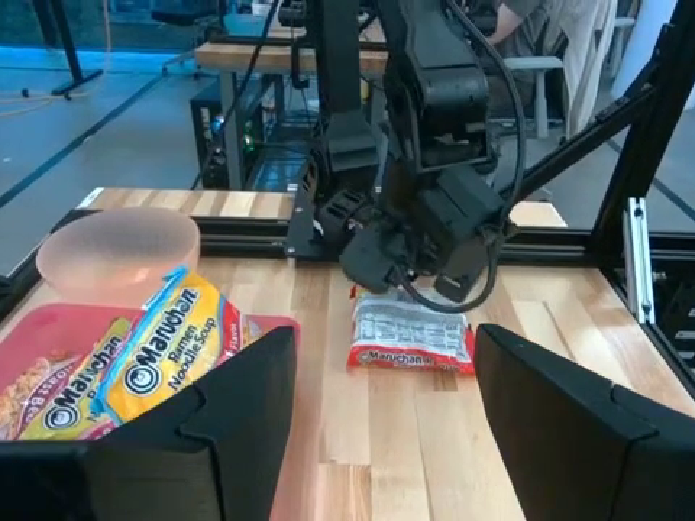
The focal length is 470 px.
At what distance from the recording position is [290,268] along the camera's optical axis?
2.007ft

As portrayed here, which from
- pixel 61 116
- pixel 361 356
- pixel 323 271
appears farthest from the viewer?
pixel 61 116

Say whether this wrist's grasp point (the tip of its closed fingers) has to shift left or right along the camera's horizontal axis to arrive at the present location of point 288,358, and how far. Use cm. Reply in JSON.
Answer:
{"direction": "left", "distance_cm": 2.2}

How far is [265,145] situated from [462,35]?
2.31m

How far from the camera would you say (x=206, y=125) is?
2.39m

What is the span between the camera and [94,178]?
2666 mm

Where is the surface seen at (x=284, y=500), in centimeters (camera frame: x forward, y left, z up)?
(36.0, 4.9, -18.6)

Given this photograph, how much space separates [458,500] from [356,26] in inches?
18.09

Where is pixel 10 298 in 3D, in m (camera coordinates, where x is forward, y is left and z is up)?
(0.520, 0.375, -0.043)

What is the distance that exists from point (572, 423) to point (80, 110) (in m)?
4.24

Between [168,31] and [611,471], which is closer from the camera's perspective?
[611,471]

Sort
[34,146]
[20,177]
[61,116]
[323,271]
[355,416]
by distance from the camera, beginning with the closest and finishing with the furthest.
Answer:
1. [355,416]
2. [323,271]
3. [20,177]
4. [34,146]
5. [61,116]

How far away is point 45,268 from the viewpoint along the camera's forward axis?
496 mm

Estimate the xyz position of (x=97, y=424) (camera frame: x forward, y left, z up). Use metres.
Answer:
(0.342, 0.184, -0.121)

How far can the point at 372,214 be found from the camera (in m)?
0.45

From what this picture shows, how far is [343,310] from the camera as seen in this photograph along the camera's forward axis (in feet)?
1.79

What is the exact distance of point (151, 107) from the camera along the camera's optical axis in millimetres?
3693

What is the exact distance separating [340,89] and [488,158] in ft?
0.67

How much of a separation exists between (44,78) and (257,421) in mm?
5197

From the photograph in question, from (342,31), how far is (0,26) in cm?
525.8

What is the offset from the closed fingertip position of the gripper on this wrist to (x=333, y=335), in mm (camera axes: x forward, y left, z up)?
(403, 26, -61)

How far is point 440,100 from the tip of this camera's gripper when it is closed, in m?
0.29

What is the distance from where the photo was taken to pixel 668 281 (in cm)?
64.0

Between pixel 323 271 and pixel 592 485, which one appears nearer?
pixel 592 485

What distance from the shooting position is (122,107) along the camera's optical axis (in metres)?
3.67

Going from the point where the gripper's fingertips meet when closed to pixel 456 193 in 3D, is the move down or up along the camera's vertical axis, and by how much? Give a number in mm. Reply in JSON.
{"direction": "up", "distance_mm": 73}

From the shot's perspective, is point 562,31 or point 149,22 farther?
point 149,22
